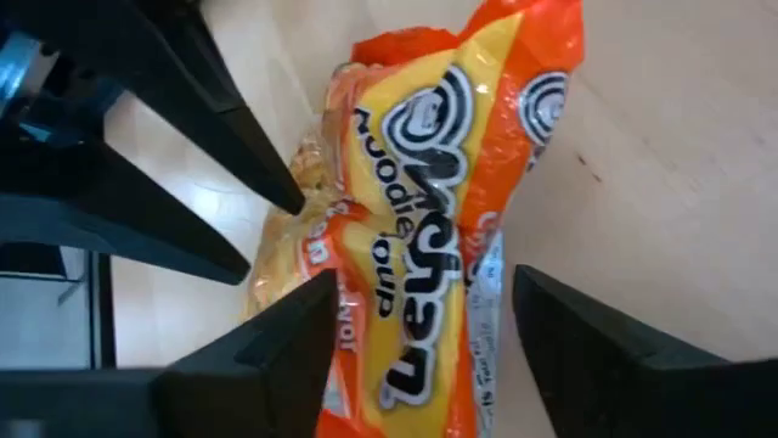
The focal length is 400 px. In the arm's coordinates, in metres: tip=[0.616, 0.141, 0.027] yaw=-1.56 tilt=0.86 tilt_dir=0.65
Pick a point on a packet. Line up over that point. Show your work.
Packet: at (438, 183)
Spot straight below the gripper: (427, 286)
Error right in the picture: about 0.017 m
Error up in the picture: about 0.018 m
Picture right, in the arm's axes = (cos(yaw), sin(yaw)) = (cos(-1.56), sin(-1.56)) = (0.011, -1.000)
Picture up, in the arm's axes = (-sin(yaw), cos(yaw)) = (1.000, 0.011)
Move = error right * picture right + error up * picture up = 0.017 * (0.011, -1.000) + 0.018 * (1.000, 0.011) = (0.018, -0.017) m
Goal = tip + move = (0.616, 0.141) + (0.018, -0.017) = (0.634, 0.124) m
Length of the move = sqrt(0.018^2 + (-0.017)^2) = 0.025 m
Already lined up (within 0.02 m)? 0.025 >= 0.02, so no
